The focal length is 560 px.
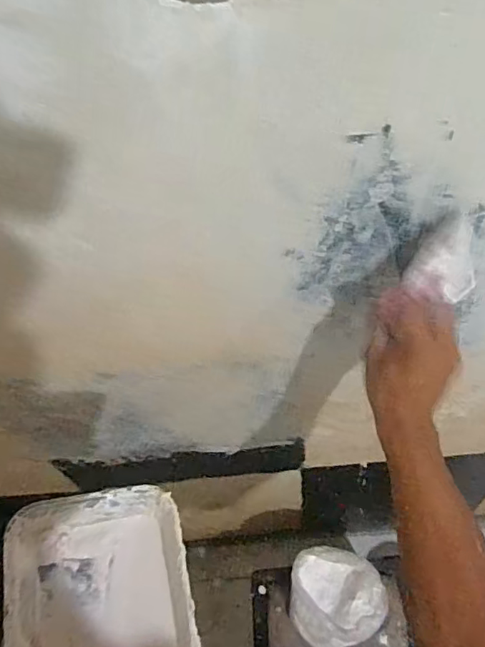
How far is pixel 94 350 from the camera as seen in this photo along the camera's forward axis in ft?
2.196

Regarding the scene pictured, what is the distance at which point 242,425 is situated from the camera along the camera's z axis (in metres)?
0.790

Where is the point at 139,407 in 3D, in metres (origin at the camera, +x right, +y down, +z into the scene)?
(-0.137, 0.114, 0.747)

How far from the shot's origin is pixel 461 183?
1.468 ft

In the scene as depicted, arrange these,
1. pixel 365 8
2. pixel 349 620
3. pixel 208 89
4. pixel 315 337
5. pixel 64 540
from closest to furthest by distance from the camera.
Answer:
1. pixel 365 8
2. pixel 208 89
3. pixel 64 540
4. pixel 315 337
5. pixel 349 620

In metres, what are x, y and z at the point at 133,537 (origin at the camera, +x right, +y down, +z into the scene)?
(-0.084, 0.167, 0.428)

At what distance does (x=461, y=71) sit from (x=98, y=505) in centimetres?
39.1

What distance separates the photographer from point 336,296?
22.09 inches

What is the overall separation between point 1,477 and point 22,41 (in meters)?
0.807

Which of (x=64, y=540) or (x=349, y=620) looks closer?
(x=64, y=540)

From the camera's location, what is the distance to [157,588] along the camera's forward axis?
0.415m

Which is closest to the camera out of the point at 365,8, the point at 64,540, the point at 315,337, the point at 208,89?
the point at 365,8

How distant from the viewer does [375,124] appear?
40.0cm

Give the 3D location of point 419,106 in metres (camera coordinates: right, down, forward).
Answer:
(0.123, -0.149, 0.389)

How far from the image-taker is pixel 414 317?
45.8 centimetres

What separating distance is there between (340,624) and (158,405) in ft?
1.612

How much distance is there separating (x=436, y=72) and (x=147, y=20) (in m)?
0.184

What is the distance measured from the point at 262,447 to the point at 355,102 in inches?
23.50

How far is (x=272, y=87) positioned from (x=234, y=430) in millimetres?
528

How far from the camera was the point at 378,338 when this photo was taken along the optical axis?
487 millimetres

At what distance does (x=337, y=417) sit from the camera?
40.48 inches

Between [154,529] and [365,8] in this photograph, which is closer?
[365,8]
